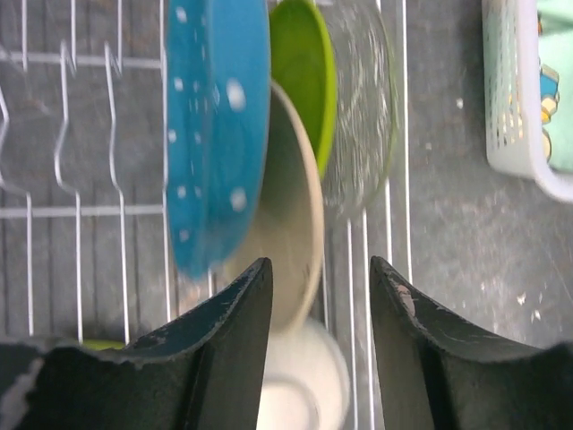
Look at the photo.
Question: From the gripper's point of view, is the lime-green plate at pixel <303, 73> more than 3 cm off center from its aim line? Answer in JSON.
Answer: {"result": false}

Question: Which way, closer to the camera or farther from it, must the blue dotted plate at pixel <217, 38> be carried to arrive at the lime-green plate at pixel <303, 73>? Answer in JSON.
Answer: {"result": "farther"}

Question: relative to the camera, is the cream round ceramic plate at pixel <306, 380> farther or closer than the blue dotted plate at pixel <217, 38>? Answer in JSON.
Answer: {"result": "farther"}

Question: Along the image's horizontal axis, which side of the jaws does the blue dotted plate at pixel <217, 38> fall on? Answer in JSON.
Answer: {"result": "left"}

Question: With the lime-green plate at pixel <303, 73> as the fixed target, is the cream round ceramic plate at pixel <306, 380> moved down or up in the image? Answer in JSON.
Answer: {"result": "up"}

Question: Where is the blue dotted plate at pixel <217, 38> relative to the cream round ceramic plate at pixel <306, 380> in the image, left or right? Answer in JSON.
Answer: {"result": "left"}

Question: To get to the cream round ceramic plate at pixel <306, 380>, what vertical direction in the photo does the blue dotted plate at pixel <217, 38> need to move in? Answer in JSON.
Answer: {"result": "down"}

